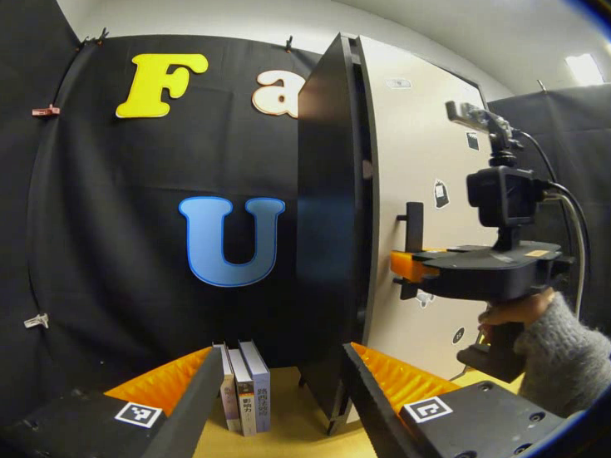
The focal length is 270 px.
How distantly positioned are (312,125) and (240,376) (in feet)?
2.04

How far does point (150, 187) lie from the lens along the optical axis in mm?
670

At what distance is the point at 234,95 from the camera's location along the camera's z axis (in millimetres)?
769

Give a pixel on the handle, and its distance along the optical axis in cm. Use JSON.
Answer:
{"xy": [412, 225], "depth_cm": 36.0}

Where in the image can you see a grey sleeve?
(564,361)

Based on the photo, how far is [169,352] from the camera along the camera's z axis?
27.71 inches

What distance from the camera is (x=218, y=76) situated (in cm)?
74.1

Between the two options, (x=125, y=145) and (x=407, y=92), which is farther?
(x=125, y=145)

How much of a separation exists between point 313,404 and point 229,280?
49.3 cm

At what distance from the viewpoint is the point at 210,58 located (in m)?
0.72

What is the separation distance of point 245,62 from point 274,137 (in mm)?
371

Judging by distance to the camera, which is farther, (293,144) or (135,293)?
(293,144)

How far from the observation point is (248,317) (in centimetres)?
78.6

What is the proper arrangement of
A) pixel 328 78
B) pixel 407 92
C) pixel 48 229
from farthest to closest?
pixel 48 229 → pixel 328 78 → pixel 407 92

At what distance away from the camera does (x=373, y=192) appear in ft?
1.23

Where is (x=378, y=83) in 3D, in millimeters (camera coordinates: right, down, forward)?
(129, -270, 369)

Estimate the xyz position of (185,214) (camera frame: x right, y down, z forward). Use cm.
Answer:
(-34.3, -4.8, 70.8)

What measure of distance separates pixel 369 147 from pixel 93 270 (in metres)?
0.81

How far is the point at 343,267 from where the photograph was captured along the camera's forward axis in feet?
1.39
